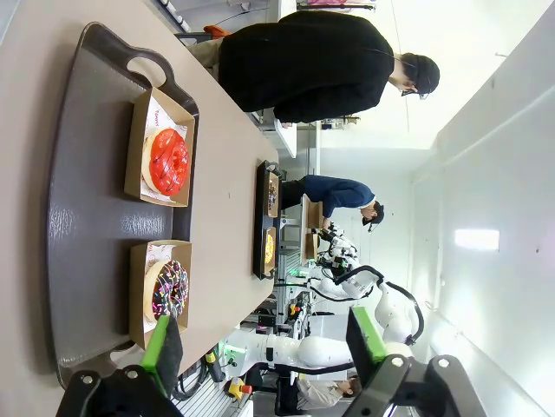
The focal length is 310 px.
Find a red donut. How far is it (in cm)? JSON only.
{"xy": [166, 152], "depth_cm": 40.7}
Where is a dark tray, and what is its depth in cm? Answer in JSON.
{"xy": [97, 221], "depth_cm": 32.4}
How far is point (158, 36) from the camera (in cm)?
42.2
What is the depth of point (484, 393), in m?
2.060
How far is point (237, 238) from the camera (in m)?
0.847
